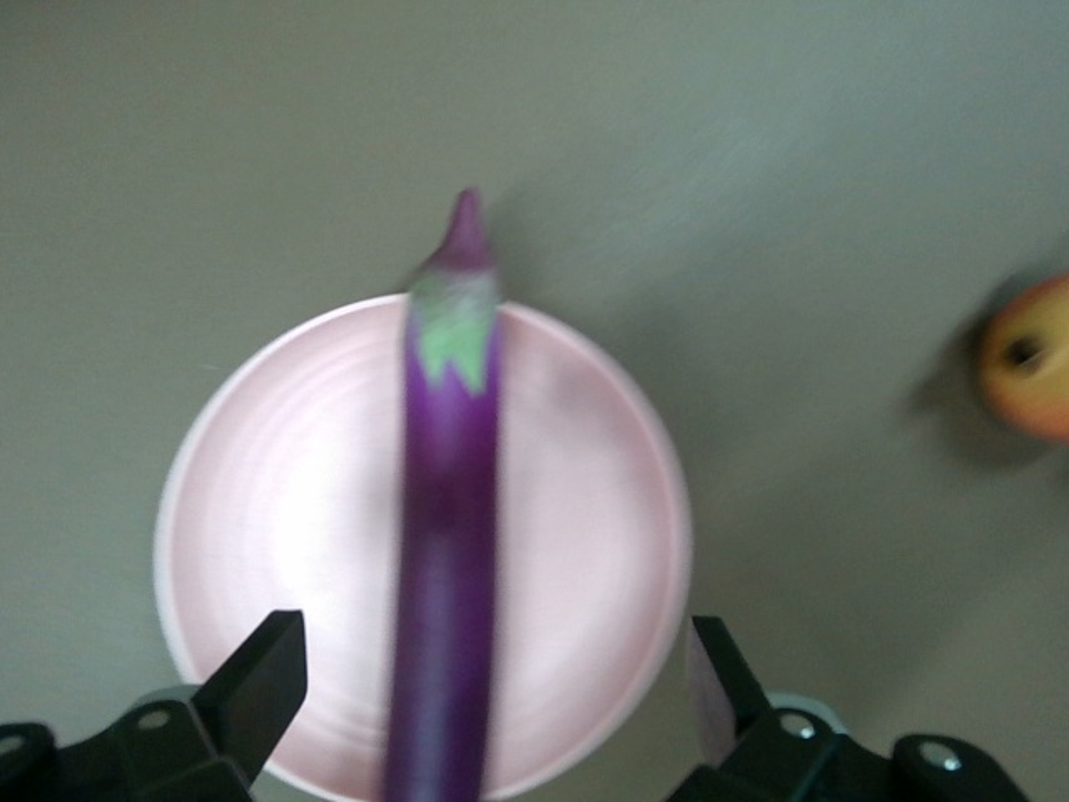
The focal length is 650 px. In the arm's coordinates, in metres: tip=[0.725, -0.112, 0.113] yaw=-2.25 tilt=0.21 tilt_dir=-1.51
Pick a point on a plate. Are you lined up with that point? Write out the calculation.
Plate: at (279, 502)
Spot straight below the gripper: (484, 598)
Error right in the image: about -0.078 m
Error up in the image: about 0.032 m
Image right, in the arm's axes = (cos(yaw), sin(yaw)) = (cos(-2.25), sin(-2.25)) = (-0.628, -0.778)
Image up, in the arm's axes = (-sin(yaw), cos(yaw)) = (0.778, -0.628)
Move = error right * image right + error up * image up = -0.078 * (-0.628, -0.778) + 0.032 * (0.778, -0.628) = (0.074, 0.041) m
Target = tip + move = (0.725, -0.112) + (0.074, 0.041) = (0.799, -0.071) m
Distance to move = sqrt(0.074^2 + 0.041^2) = 0.085 m
Lined up (within 0.02 m)? 0.085 >= 0.02, so no
